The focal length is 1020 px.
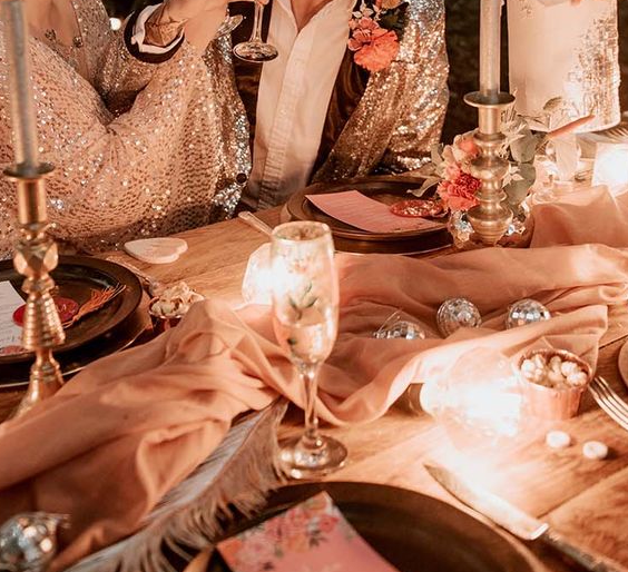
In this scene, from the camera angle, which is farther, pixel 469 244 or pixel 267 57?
pixel 267 57

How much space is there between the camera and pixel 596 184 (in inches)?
77.8

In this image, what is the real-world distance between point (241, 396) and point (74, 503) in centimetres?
24

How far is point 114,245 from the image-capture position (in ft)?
7.45

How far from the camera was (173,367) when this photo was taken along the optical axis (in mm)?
1160

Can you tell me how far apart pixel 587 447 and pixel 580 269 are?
41 centimetres

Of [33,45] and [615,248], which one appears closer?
[615,248]

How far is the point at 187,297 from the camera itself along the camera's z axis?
144cm

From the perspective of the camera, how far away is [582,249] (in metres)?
1.52

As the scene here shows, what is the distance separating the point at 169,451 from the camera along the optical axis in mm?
1091

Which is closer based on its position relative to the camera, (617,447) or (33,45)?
(617,447)

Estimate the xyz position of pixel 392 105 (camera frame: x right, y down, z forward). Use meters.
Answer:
(0.20, -0.47, 2.64)

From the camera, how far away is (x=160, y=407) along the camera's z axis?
3.59 feet

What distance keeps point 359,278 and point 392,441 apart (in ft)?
1.03

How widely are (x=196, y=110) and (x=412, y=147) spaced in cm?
62

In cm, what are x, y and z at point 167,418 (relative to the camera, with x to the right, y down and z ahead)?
(-16, 14, 109)

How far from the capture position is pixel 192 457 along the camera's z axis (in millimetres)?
1091

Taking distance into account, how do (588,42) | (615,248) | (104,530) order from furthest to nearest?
(588,42) → (615,248) → (104,530)

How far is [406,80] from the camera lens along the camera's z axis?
264 cm

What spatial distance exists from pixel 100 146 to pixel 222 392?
1.09m

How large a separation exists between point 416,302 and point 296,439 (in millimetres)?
341

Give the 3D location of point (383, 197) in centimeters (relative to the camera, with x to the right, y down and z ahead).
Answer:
(14, -17, 200)

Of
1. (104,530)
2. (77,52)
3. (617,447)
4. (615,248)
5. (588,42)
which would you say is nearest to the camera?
(104,530)
